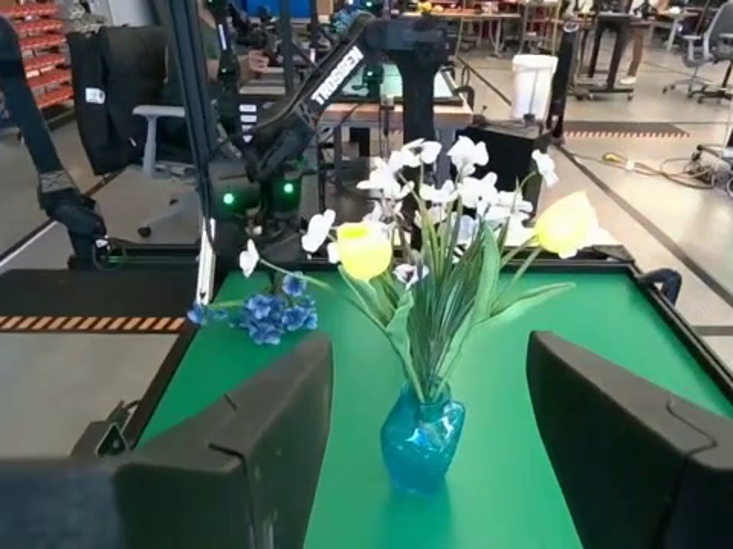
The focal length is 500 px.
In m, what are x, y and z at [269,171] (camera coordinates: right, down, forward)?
(-0.128, -0.138, 0.664)

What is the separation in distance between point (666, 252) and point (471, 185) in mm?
2817

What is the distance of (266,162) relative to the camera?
659mm

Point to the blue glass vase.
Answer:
[422,439]

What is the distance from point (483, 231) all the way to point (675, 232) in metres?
3.078

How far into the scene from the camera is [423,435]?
0.459 meters

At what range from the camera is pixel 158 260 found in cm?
90.8

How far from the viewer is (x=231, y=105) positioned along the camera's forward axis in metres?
2.113

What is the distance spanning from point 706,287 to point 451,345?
2.554 meters

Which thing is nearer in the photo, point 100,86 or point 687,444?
point 687,444

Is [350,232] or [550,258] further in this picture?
[550,258]

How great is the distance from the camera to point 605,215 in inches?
122.35

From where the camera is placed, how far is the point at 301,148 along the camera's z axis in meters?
0.656

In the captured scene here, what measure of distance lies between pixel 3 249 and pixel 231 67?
178.1 cm

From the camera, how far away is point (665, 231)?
9.549 feet

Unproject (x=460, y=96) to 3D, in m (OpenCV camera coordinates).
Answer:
(0.412, -0.778, 2.132)

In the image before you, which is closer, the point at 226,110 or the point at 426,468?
the point at 426,468

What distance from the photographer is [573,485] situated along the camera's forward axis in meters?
0.093
